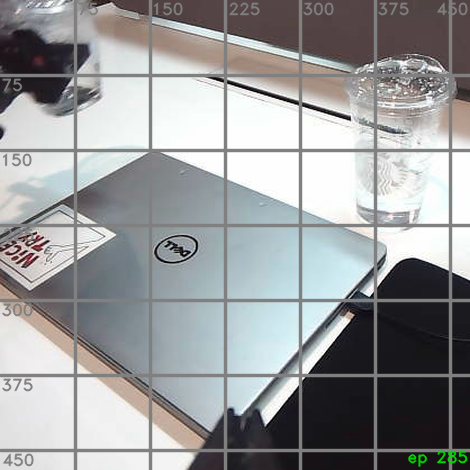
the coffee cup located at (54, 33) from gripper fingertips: 41.9 cm
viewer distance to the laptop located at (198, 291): 42.9 cm
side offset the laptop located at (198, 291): left by 7.6 cm
